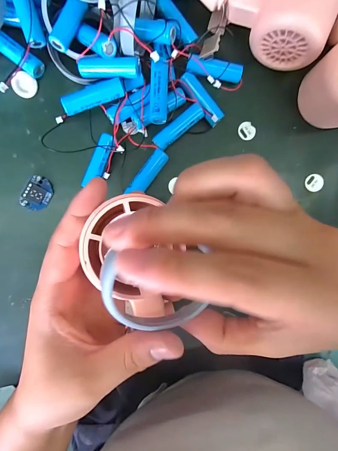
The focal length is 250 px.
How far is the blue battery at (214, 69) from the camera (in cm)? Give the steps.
Edges: (187, 62), (242, 75)
Actual size ≈ 4.9 cm
Size in the image = √((242 − 187)² + (75 − 62)²) = 57 px
Depth = focal length × actual size ÷ size in the image = 250 × 4.9 ÷ 57 = 21.5 cm
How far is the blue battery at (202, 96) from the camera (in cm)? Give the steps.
Edges: (182, 74), (218, 122)
Actual size ≈ 5.2 cm
Size in the image = √((218 − 182)² + (122 − 74)²) = 60 px
Depth = focal length × actual size ÷ size in the image = 250 × 5.2 ÷ 60 = 21.7 cm
